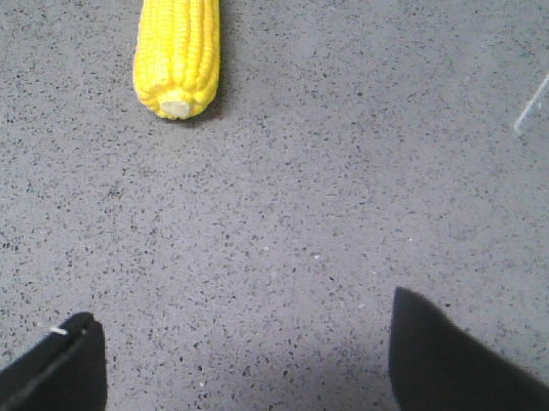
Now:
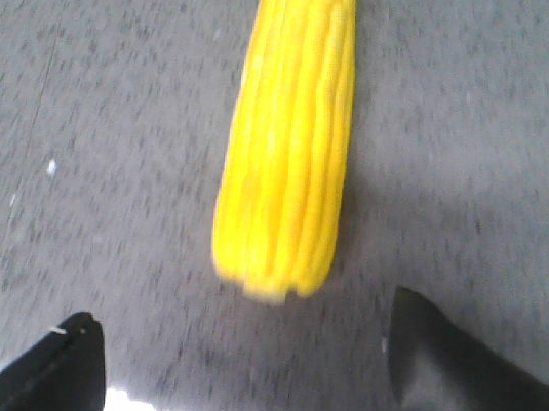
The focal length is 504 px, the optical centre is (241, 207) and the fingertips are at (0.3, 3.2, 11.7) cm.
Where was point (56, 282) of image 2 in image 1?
[28, 142]
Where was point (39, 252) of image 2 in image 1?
[13, 130]
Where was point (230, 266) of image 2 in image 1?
[145, 87]
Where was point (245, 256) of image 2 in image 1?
[153, 72]
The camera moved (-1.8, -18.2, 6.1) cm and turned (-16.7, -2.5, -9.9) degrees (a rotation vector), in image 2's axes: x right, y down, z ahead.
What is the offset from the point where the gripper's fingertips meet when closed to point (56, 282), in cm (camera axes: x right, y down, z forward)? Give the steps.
Match in image 1: (28, 142)
Lens distortion: small
Corrected for the turn = (28, 142) rotated by (16.7, 2.5, 9.9) degrees = (63, -53)
Parallax in y = -53 - 282 = -335 px
Pixels from centre = -53 - 207 = -260 px
Depth = (focal length * move down - pixels from centre * move ahead) / parallax = (504 * (-18.2) - (-260) * 6.1) / (-335) = (-9172.8 - (-1586)) / (-335) = -7586.8 / (-335) = 22.6 cm
Right of the camera = (x - centre x) * depth / focal length = (56 - 241) * 22.6 / 504 = -8.3 cm
Down from the camera = (y - centre y) * depth / focal length = (282 - 207) * 22.6 / 504 = 3.4 cm
From the fingertips = (right, down, depth) - fingertips = (-8.3, 3.4, 22.6) - (0.3, 3.2, 11.7) = (-8.6, 0.2, 10.9) cm
If I closed now, would that point be between the fingertips? no
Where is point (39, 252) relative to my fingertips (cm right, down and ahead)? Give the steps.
Match in image 1: (13, 130)
Lens distortion: small
Corrected for the turn = (13, 130) rotated by (16.7, 2.5, 9.9) degrees = (48, -70)
Parallax in y = -70 - 252 = -322 px
Pixels from centre = -70 - 207 = -277 px
Depth = (focal length * move down - pixels from centre * move ahead) / parallax = (504 * (-18.2) - (-277) * 6.1) / (-322) = (-9172.8 - (-1689.7)) / (-322) = -7483.1 / (-322) = 23.2 cm
Right of the camera = (x - centre x) * depth / focal length = (39 - 241) * 23.2 / 504 = -9.3 cm
Down from the camera = (y - centre y) * depth / focal length = (252 - 207) * 23.2 / 504 = 2.1 cm
From the fingertips = (right, down, depth) - fingertips = (-9.3, 2.1, 23.2) - (0.3, 3.2, 11.7) = (-9.6, -1.1, 11.5) cm
If I closed now, would that point be between the fingertips? no
